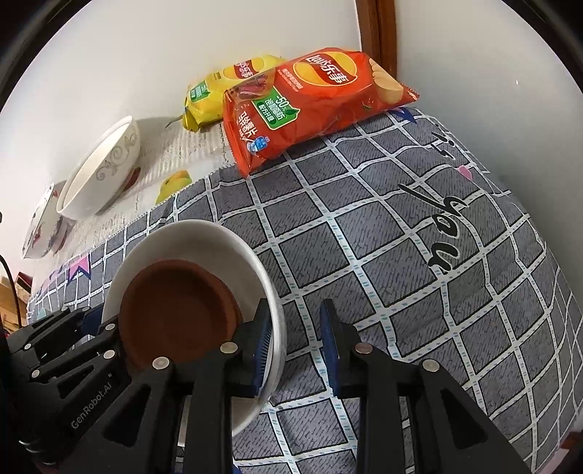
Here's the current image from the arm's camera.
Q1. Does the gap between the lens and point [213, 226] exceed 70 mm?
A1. yes

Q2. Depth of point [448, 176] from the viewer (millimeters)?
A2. 148 mm

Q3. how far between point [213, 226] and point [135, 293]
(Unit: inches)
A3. 2.5 in

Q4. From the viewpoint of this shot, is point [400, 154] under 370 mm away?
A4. yes

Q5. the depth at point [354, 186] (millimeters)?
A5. 170 mm

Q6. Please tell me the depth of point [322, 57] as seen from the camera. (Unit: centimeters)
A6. 17.0 cm

